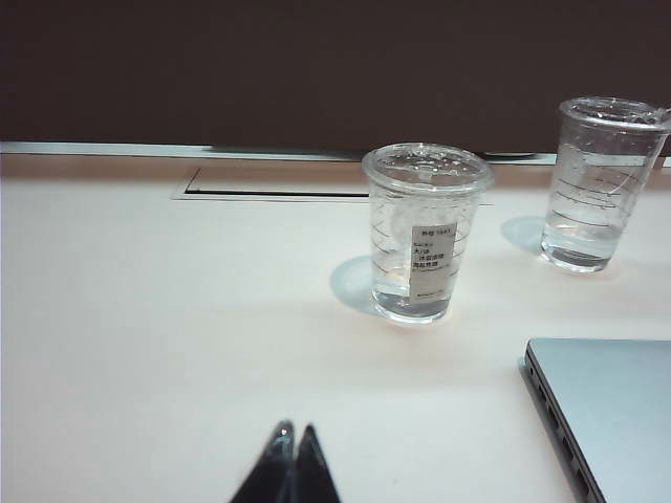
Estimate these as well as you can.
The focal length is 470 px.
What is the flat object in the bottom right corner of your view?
It looks like a closed silver laptop.

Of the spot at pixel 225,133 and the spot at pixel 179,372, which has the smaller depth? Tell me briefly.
The spot at pixel 179,372, it seems.

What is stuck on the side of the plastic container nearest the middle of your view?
A white label with dark printed text is stuck on its side.

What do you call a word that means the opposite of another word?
An antonym

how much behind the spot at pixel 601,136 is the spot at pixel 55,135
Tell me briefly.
Approximately 11.5 in.

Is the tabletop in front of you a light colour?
Yes, it's whitish.

